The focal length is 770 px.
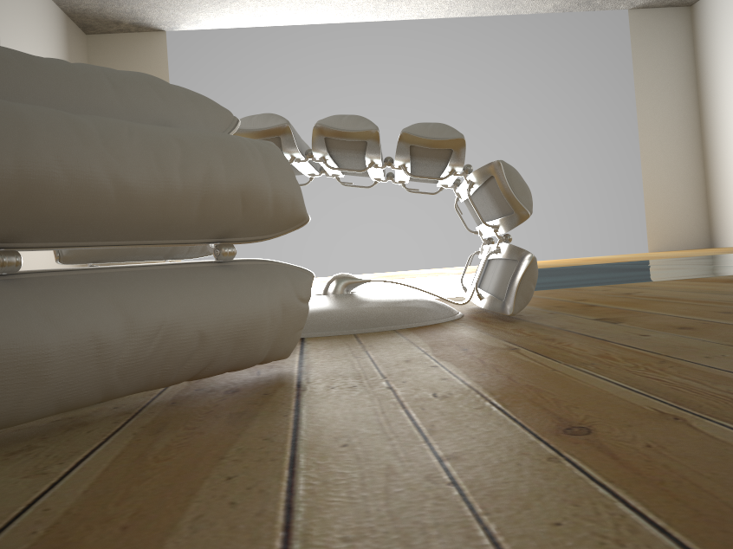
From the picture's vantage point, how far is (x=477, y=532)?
0.38m

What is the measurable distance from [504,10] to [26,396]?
7.37 metres

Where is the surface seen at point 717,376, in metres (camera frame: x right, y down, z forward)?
(0.33, 0.10, 0.73)

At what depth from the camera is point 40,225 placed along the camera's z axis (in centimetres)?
68

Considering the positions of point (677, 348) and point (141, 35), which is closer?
point (677, 348)

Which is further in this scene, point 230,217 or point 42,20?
point 42,20

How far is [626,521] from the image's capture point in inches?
14.7

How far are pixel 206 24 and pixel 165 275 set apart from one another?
6.85m

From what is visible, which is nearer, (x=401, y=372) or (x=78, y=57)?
(x=401, y=372)

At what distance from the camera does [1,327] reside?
0.62 meters

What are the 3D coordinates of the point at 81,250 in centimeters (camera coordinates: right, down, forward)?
(-56, -5, 152)

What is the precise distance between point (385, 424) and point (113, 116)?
0.50m

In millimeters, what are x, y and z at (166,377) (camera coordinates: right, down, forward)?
(-204, 105, 793)

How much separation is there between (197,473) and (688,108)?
8.04m

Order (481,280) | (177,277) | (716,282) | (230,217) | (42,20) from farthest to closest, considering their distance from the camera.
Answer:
(42,20)
(716,282)
(481,280)
(230,217)
(177,277)

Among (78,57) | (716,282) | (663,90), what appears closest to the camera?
(716,282)

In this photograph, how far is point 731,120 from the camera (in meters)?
7.06

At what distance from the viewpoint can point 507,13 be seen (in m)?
7.41

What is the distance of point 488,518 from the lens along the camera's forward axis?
39 centimetres

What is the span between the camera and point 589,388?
0.72 metres

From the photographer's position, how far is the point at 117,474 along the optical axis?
1.76ft

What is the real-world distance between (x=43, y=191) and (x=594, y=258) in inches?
255

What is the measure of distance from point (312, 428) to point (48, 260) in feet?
18.6
